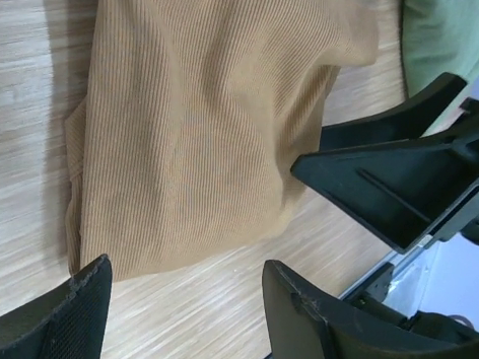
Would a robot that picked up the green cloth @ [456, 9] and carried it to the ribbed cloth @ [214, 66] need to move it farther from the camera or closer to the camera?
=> Closer
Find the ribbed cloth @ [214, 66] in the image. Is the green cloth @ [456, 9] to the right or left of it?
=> Right
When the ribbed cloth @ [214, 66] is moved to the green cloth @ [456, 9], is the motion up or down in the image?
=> Up
